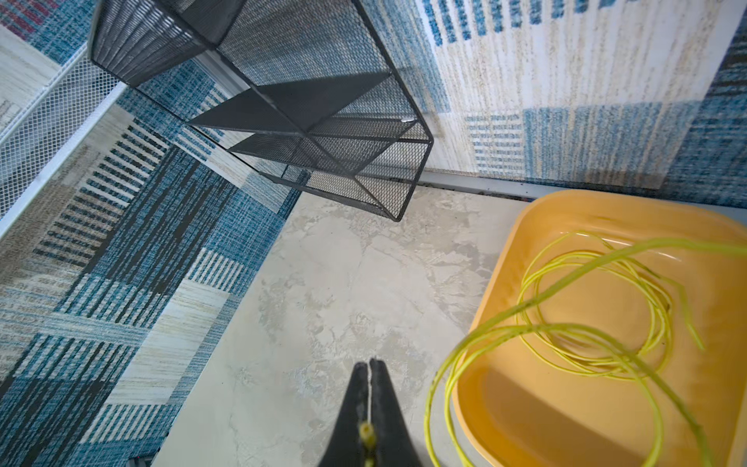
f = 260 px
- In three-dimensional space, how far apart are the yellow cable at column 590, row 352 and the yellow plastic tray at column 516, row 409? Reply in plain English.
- About 3.5 inches.
